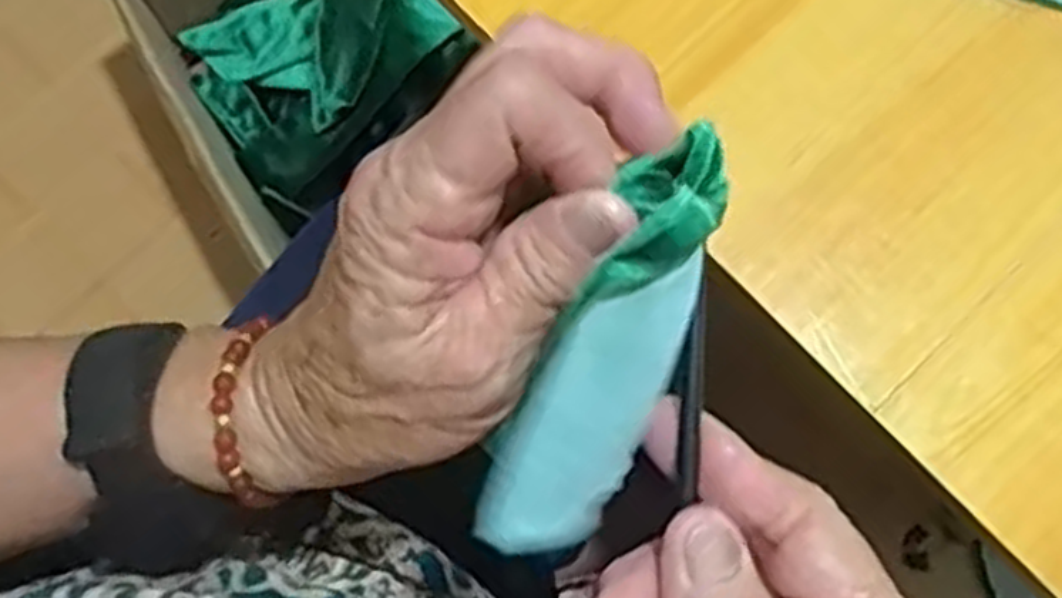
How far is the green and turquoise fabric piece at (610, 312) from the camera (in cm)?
26.9
